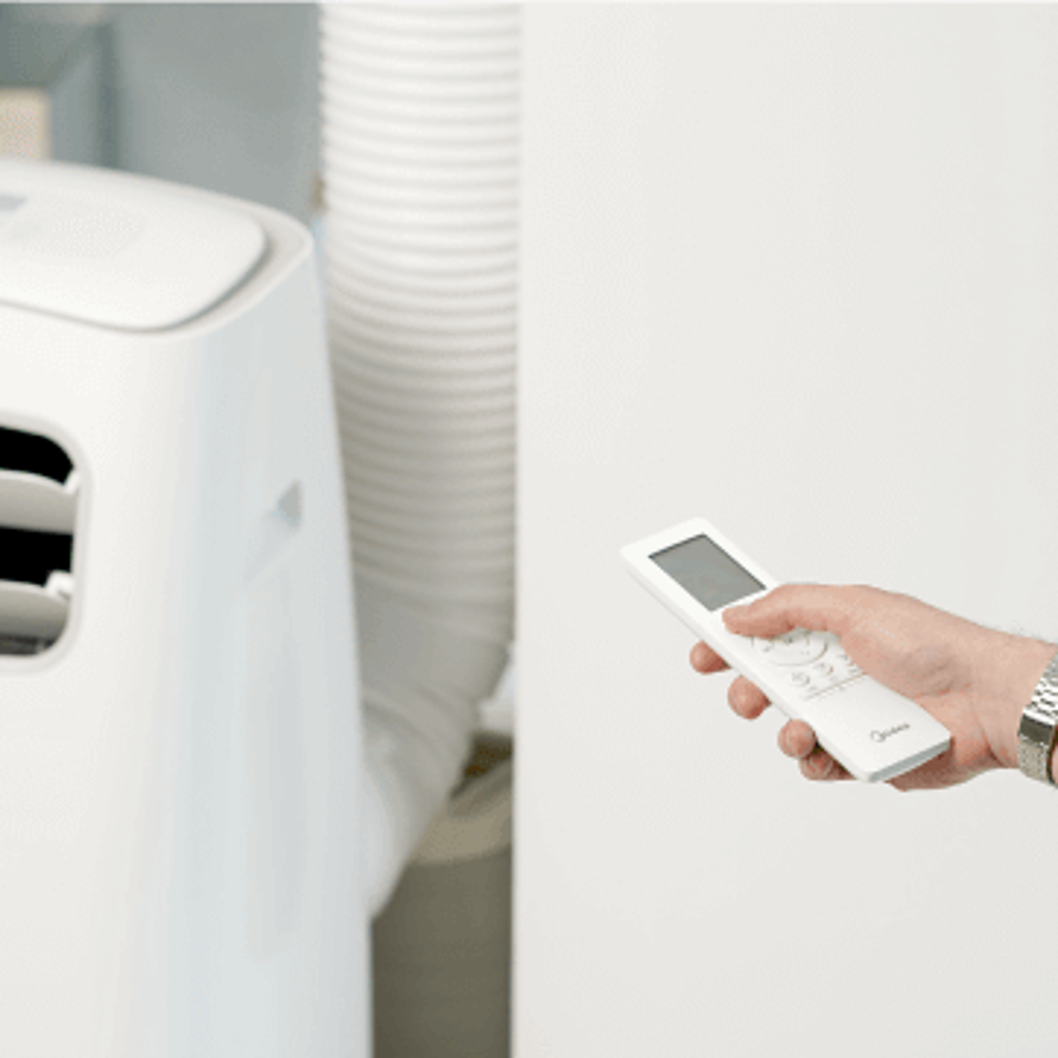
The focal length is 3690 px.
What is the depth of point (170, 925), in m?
1.922
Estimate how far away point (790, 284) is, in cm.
199.5
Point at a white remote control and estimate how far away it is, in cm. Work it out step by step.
Pixel: (784, 659)
Endpoints: (644, 539), (919, 764)
Apparent size = sqrt((919 - 644)**2 + (764 - 539)**2) = 355 px
True size ~ 16.6 cm
Distance from the camera = focal length * true size / apparent size = 3690 * 16.6 / 355 = 172.5 cm
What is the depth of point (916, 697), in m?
1.728
